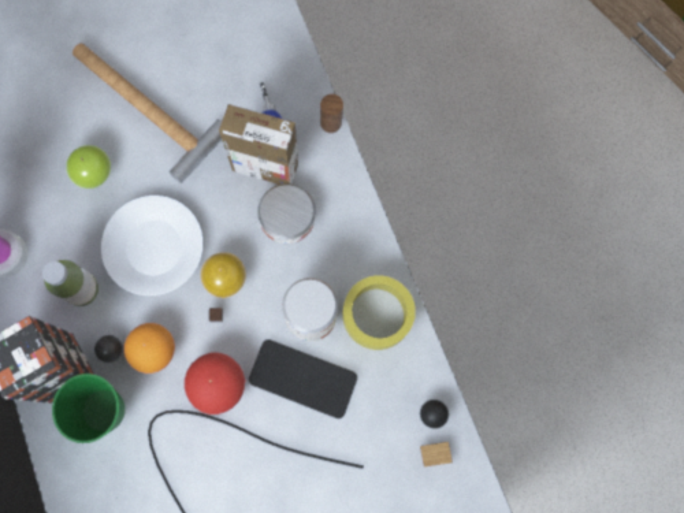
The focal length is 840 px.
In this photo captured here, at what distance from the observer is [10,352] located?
1000mm

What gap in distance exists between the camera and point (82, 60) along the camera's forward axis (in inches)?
49.76

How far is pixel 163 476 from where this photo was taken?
3.791 ft

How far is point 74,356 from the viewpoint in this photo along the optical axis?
1.13m

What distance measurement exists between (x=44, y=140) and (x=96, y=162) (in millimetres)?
127

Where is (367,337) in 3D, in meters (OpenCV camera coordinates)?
(0.034, 0.111, 1.161)

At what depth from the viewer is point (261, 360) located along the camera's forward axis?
1.19 meters

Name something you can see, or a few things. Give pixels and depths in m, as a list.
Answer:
- phone (303,379): 1.186 m
- ball (108,349): 1.155 m
- hammer (155,115): 1.243 m

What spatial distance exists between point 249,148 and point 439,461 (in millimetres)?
496

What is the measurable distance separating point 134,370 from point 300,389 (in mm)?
240

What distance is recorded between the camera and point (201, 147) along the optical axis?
4.046ft

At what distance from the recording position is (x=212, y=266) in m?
1.16

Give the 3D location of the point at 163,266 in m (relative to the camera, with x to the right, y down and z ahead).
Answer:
(-0.263, 0.014, 1.217)

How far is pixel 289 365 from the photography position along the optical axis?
1189 millimetres
